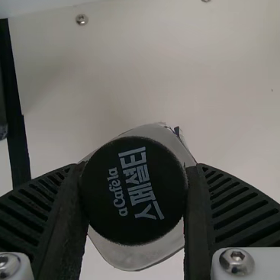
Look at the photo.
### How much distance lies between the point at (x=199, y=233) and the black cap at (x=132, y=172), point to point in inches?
1.3

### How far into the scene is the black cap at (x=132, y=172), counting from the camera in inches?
4.0

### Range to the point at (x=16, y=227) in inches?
3.3

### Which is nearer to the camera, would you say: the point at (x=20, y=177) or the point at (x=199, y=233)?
point at (x=199, y=233)

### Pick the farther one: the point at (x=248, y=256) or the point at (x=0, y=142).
point at (x=0, y=142)

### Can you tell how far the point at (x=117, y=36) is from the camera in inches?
13.1

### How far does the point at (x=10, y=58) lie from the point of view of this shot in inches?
13.1

